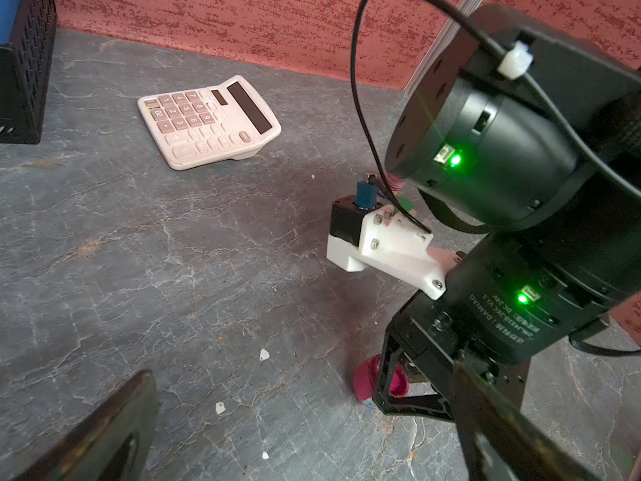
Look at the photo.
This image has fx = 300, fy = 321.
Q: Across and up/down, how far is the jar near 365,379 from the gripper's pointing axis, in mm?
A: Aligning the claw with the jar near 365,379 in the gripper's frame takes 51 millimeters to the right and 136 millimeters down.
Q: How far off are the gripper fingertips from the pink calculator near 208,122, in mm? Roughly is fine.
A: The fingertips are 337 millimeters from the pink calculator near 208,122.
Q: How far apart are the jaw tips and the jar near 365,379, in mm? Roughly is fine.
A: 176 millimeters.
